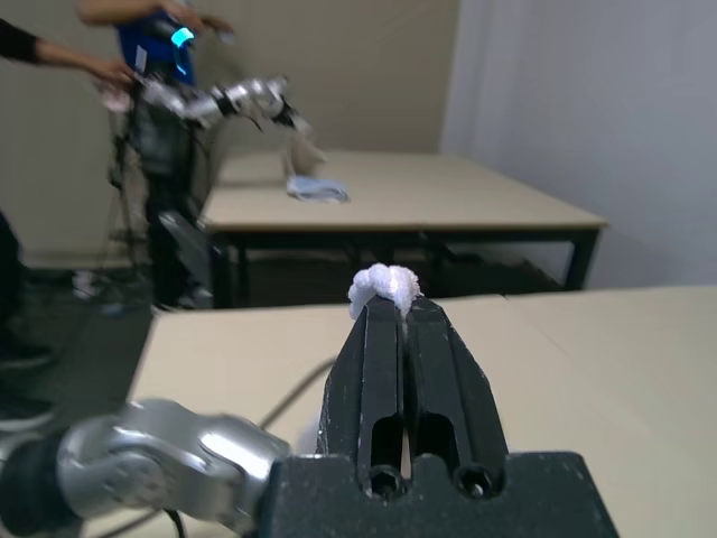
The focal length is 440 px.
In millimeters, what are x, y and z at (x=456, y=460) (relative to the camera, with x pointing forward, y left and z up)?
(73, -18, -31)

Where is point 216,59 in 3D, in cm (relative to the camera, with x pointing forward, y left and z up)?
(231.5, 70.0, 111.4)

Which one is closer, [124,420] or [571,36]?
[124,420]

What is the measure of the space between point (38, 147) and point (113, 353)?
4.059ft

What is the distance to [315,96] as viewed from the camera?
98.76 inches

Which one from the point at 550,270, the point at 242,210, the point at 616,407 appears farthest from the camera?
the point at 550,270

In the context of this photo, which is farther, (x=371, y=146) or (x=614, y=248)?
(x=371, y=146)

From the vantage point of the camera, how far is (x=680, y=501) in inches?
16.27

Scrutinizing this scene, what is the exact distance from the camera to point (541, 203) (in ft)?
4.786

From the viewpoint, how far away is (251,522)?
25.2 cm

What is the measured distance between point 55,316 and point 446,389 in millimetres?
2692

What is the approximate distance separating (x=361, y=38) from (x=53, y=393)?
226.1cm

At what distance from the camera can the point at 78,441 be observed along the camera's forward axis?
24.1 centimetres

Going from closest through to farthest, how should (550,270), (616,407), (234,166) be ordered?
(616,407) → (234,166) → (550,270)

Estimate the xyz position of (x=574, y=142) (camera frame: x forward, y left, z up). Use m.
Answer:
(1.936, -0.997, 0.568)

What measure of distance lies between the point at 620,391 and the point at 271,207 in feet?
2.898

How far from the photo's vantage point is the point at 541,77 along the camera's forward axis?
6.905 feet

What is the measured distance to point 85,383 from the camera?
181.0 centimetres

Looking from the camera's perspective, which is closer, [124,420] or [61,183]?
[124,420]

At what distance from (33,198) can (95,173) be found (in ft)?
1.242

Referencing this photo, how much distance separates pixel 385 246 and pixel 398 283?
104.8cm

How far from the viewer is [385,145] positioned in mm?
2739

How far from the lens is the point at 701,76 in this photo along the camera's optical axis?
1.379m
